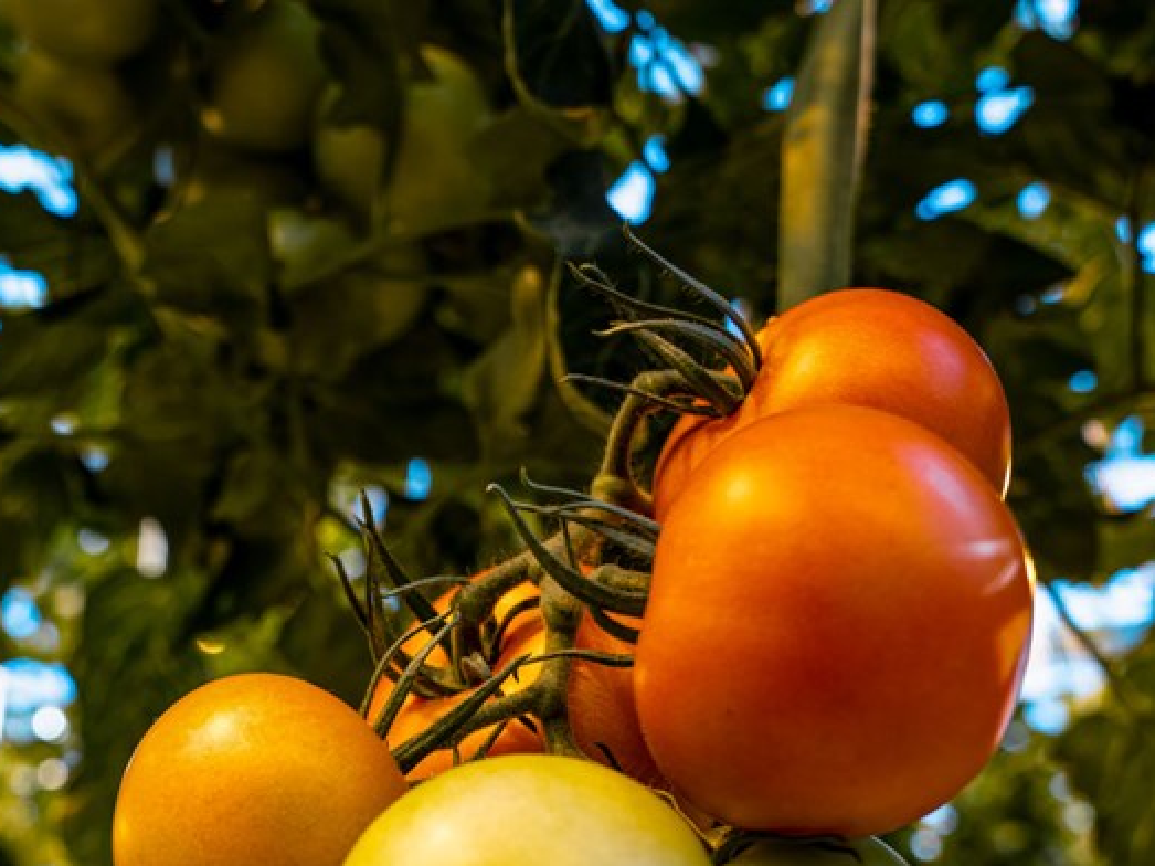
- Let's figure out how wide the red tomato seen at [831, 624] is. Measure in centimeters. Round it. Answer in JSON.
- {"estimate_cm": 6}
